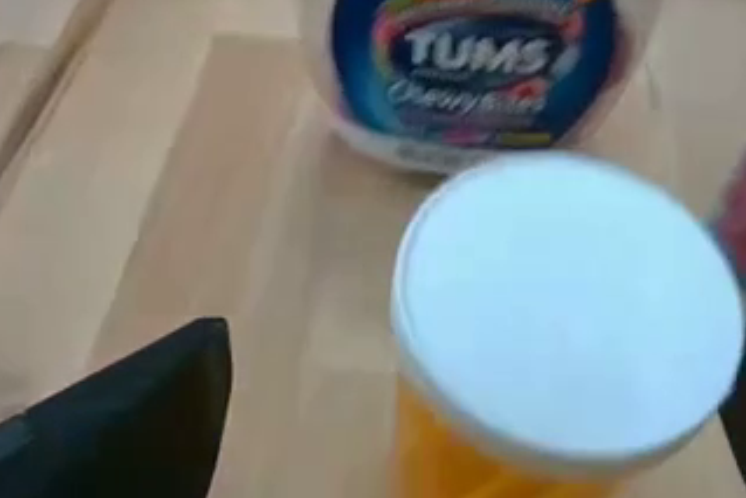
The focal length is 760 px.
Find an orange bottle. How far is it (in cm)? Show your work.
Position in the image: (553, 365)
Opposite edges: (399, 365), (740, 360)
Size in pixels = sqrt((740 - 399)**2 + (365 - 360)**2) = 341 px
Actual size ~ 4.2 cm
Depth = focal length * actual size / size in pixels = 760 * 4.2 / 341 = 9.4 cm
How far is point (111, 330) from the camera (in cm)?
15.9
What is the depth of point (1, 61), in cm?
20.7
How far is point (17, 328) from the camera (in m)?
0.158
